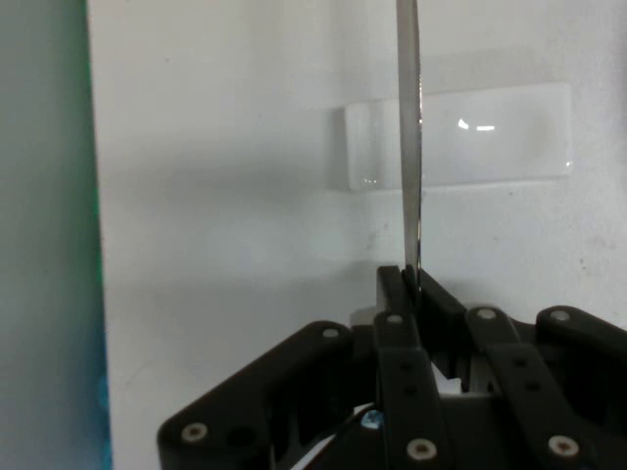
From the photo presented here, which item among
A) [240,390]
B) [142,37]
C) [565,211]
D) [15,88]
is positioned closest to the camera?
[240,390]

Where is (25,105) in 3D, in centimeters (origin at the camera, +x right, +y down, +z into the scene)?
(-13.6, -6.1, 28.4)

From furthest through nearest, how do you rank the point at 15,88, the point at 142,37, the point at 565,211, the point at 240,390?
the point at 15,88 > the point at 142,37 > the point at 565,211 > the point at 240,390

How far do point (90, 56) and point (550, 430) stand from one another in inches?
8.96

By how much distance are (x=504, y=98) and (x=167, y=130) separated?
131mm

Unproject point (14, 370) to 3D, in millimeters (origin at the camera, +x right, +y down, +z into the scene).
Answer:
(-148, 68, 296)

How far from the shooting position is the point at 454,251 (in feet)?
0.728

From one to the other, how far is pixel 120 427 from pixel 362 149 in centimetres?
15.9

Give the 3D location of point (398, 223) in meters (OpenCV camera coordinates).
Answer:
(0.032, -0.004, 0.225)

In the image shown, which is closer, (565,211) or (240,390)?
(240,390)

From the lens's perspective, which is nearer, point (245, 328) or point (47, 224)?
point (245, 328)

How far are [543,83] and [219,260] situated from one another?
13.9cm

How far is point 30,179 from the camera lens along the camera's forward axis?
0.291 meters

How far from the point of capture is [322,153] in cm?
22.9

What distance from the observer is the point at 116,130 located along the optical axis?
248mm

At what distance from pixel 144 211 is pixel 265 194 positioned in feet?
0.174

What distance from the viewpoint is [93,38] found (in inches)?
9.71

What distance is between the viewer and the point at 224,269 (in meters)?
0.243

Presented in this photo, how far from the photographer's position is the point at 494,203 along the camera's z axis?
0.712ft

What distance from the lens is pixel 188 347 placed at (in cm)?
24.9

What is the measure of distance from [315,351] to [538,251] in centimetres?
11.6

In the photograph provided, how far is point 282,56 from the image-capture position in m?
0.230

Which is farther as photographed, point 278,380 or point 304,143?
point 304,143
